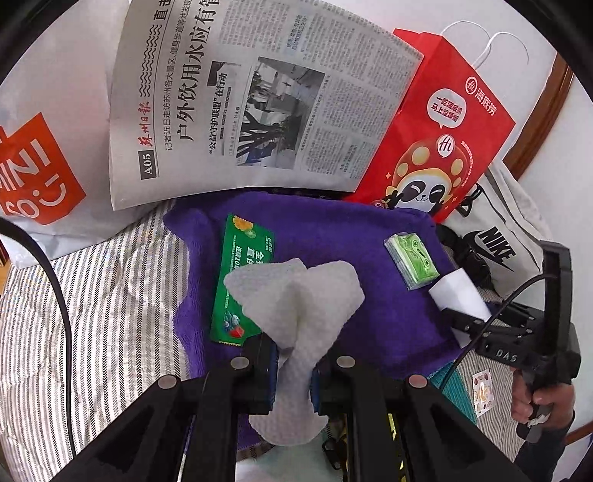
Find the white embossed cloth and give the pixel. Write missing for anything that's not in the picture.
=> (294, 298)
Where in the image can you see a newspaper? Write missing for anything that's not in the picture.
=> (256, 98)
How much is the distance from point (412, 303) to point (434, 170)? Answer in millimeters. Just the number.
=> 181
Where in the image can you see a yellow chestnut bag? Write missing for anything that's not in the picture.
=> missing
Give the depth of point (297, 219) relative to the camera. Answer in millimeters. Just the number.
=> 257
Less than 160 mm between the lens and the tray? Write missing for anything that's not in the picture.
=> missing
